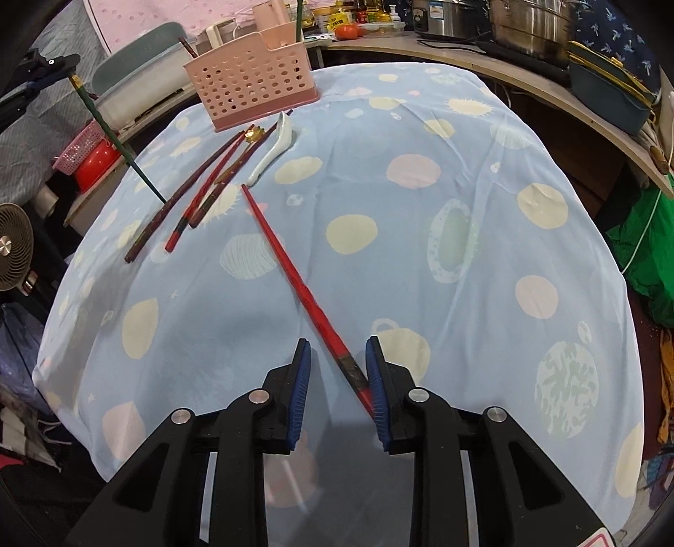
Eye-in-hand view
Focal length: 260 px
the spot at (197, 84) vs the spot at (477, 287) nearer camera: The spot at (477, 287).
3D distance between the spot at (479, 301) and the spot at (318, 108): 330 mm.
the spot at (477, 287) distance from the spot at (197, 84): 459 mm.
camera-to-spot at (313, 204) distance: 196 mm.
